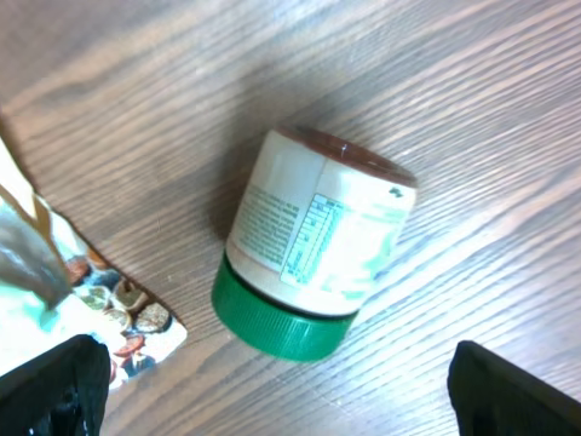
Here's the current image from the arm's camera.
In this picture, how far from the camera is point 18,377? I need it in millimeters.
Approximately 68mm.

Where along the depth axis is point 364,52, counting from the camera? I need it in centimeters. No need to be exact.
It's roughly 18cm from the lens.

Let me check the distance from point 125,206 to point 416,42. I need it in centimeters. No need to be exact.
Straight line: 16cm.

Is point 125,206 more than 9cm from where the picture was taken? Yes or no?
yes

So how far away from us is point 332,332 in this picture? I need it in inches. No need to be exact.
Roughly 6in.

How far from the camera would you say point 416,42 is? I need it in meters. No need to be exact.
Around 0.18m.

